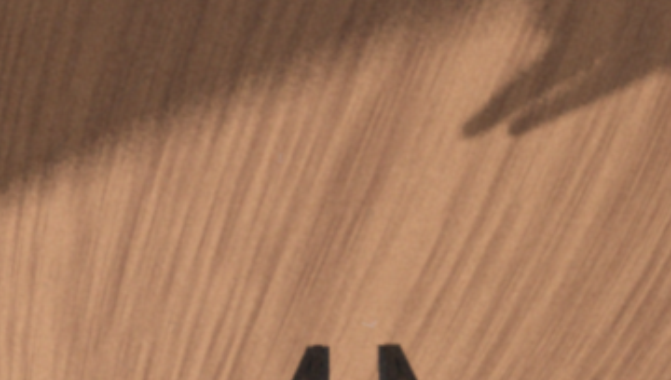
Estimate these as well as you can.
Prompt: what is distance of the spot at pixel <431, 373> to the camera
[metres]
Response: approx. 0.201 meters

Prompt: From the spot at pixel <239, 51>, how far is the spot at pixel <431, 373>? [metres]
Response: approx. 0.133 meters

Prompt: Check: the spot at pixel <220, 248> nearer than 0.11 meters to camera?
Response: no

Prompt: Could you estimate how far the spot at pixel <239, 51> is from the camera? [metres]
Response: approx. 0.159 meters

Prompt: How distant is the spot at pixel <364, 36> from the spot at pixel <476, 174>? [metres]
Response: approx. 0.056 meters

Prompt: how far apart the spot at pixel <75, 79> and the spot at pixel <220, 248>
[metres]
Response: approx. 0.071 meters

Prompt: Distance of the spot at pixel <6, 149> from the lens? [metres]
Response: approx. 0.169 meters

